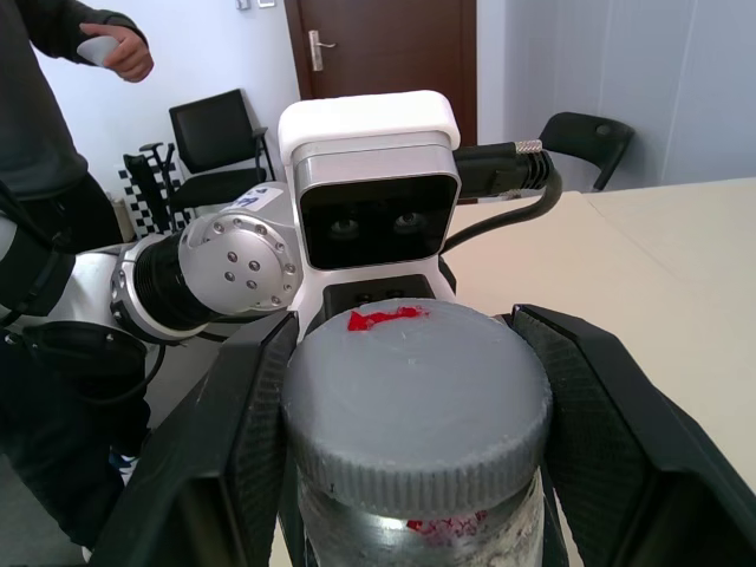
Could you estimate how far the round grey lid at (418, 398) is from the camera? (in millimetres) 74
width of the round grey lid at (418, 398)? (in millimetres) 43
